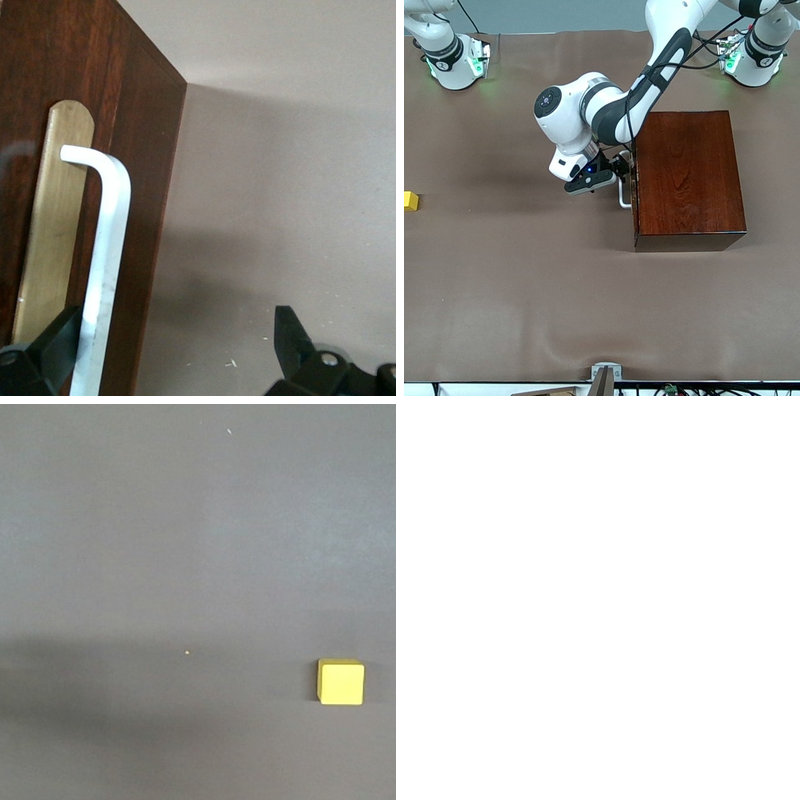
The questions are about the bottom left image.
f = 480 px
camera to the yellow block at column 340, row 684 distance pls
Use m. The yellow block at column 340, row 684 sits about 0.570 m away.
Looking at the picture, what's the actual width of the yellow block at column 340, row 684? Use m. 0.057 m
